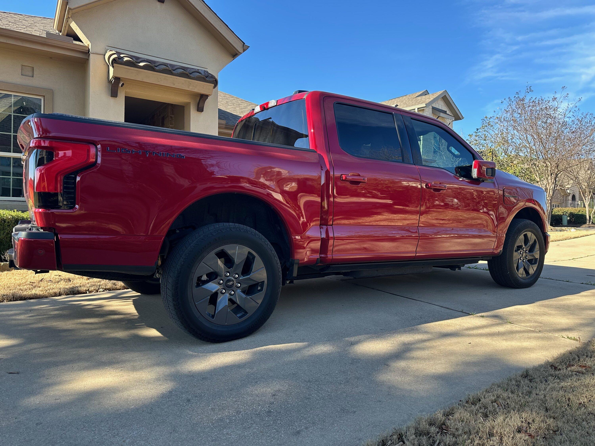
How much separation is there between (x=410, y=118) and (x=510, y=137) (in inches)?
804

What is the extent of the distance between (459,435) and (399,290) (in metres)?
3.25

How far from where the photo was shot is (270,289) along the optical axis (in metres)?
3.18

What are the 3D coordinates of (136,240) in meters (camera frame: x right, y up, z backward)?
(-1.07, -0.12, -2.74)

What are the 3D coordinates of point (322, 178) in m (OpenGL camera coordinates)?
(0.21, 0.38, -3.52)

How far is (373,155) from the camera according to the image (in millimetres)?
3992

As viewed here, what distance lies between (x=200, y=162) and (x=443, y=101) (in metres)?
23.5

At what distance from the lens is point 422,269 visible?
446 centimetres

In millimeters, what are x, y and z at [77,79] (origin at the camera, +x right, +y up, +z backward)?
(-4759, 3100, -8930)

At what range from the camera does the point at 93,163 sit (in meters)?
2.58

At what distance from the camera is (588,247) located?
11367mm

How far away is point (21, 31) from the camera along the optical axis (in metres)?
8.35

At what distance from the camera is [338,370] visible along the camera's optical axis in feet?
8.54

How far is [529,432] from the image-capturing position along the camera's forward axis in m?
1.87

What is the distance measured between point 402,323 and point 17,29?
33.1 feet

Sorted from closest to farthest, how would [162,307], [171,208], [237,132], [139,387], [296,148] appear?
[139,387]
[171,208]
[296,148]
[162,307]
[237,132]

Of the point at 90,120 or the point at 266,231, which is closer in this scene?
the point at 90,120

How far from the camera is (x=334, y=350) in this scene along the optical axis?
2.94m

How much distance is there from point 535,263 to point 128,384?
16.8 ft

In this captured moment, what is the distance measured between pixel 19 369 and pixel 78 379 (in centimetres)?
46

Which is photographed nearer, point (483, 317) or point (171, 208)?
point (171, 208)

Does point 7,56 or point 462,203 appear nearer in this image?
point 462,203

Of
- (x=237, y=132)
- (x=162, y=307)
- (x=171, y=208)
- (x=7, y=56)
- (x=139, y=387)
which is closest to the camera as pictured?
(x=139, y=387)
